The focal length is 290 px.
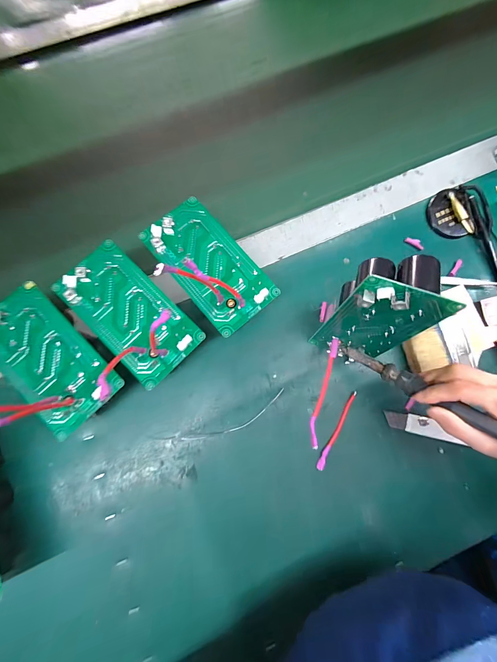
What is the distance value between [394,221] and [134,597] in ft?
1.778

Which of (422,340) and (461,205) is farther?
(461,205)

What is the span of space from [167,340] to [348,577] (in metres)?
0.319

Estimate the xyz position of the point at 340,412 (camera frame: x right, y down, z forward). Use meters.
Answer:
(0.111, 0.098, 0.351)

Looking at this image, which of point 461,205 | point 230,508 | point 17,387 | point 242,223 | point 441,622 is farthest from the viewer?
point 242,223

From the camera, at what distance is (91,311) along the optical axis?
1.013 ft

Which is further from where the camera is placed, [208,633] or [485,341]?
[485,341]

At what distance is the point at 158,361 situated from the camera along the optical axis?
303 mm

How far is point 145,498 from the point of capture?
0.323 metres

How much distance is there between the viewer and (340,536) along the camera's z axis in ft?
1.068

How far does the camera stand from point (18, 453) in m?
0.322

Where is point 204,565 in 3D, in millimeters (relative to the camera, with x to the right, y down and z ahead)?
(-48, 254, 317)

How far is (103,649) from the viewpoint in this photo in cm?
29.6

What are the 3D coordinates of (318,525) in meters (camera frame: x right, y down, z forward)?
(0.079, 0.219, 0.330)

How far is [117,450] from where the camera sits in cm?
33.4

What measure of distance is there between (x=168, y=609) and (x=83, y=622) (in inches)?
3.40

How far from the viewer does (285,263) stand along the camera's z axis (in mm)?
385

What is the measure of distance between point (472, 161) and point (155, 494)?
615 millimetres

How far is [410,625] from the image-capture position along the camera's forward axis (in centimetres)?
19.0

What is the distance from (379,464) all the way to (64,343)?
0.374 meters

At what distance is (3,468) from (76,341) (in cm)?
16.1

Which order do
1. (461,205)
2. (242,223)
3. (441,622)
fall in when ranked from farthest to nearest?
(242,223)
(461,205)
(441,622)

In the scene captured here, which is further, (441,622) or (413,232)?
(413,232)
